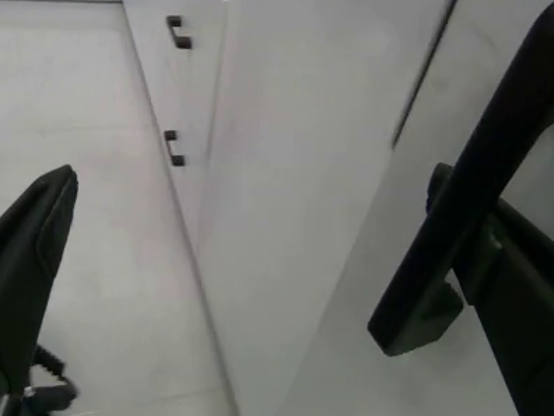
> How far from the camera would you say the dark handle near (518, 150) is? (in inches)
~4.1 inches.
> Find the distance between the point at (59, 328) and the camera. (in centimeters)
~74.5 centimeters.
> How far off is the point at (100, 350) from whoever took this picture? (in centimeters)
~73.1 centimeters.
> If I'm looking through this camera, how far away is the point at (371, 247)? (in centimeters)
~27.0 centimeters.
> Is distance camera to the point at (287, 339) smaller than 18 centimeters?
No.
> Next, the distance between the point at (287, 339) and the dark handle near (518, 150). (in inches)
~13.3 inches.
